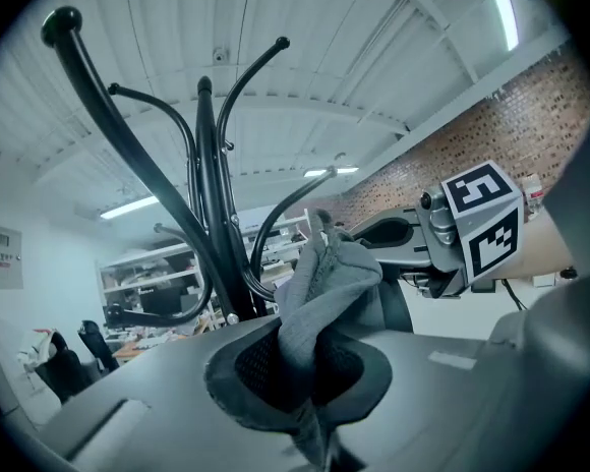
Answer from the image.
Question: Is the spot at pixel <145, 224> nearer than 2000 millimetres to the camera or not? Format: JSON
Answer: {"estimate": false}

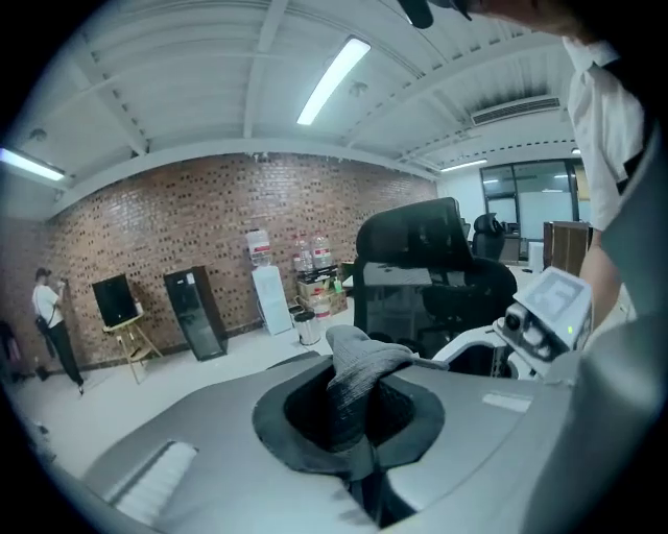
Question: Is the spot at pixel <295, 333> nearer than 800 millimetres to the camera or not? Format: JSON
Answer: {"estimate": false}

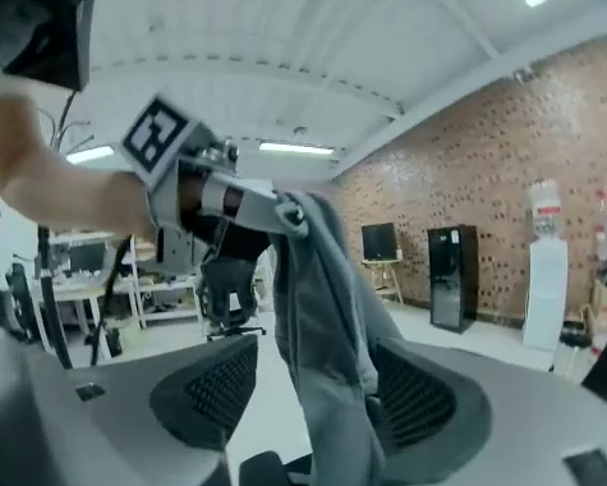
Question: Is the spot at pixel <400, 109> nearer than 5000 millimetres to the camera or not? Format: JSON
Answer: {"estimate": true}

